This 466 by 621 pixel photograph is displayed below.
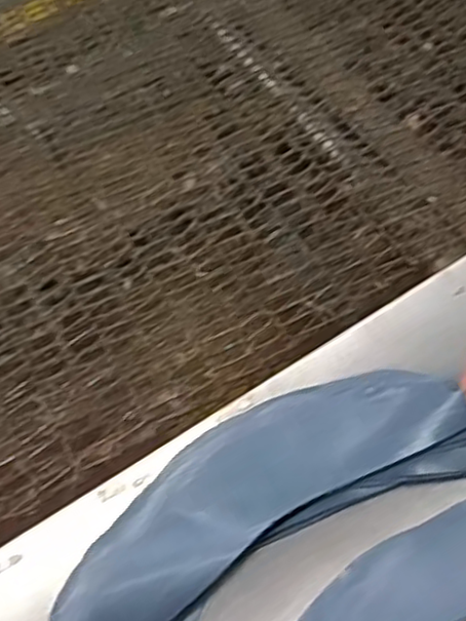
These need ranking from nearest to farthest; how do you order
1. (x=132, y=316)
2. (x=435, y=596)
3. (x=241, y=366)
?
(x=435, y=596) → (x=241, y=366) → (x=132, y=316)

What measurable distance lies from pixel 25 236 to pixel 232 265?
0.204m

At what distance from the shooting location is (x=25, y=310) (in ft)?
2.041

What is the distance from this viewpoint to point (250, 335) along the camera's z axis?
0.550m

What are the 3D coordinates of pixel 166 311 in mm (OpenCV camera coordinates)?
(-53, 1, 586)

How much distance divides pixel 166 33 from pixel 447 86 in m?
0.315

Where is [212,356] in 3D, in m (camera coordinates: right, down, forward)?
(-0.014, 0.037, 0.548)

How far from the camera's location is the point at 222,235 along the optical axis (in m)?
0.620

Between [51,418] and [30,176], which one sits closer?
[51,418]

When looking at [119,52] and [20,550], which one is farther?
[119,52]

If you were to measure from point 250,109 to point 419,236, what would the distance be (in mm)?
232

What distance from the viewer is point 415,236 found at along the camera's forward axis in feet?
1.861

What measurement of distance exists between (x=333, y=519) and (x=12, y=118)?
54.6cm

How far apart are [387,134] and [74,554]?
44.9 cm

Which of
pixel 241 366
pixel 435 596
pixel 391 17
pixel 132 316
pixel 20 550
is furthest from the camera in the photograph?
pixel 391 17

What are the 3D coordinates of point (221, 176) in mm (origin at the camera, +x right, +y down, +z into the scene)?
(-9, -126, 659)

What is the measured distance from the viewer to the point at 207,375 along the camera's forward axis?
53.9cm

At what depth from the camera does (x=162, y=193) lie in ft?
2.175

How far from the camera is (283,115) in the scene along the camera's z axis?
68.2cm

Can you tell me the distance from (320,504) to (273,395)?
0.092 m

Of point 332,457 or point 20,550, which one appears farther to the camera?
point 20,550

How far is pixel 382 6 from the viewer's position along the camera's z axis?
754 millimetres

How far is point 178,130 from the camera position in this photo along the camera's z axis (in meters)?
0.697
